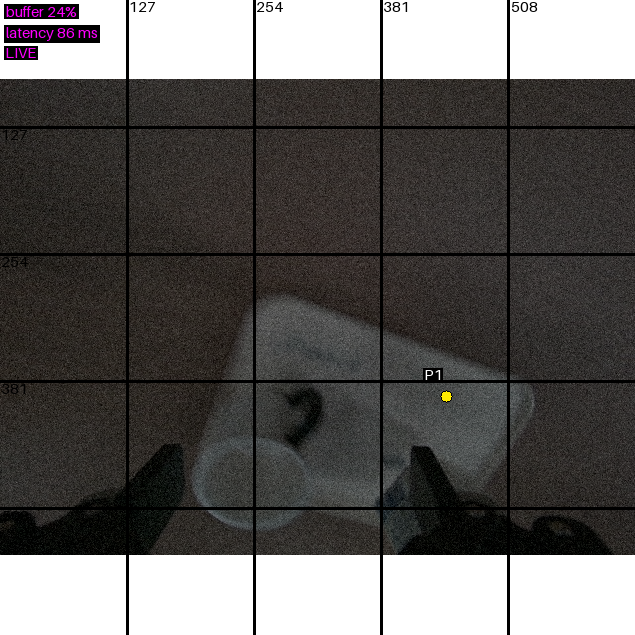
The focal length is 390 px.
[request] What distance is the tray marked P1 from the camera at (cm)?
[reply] The range from the camera to the tray marked P1 is 39.2 centimetres.
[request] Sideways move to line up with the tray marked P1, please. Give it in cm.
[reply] Compared with the fingertips, the tray marked P1 sits off to the side by 13.9 centimetres right.
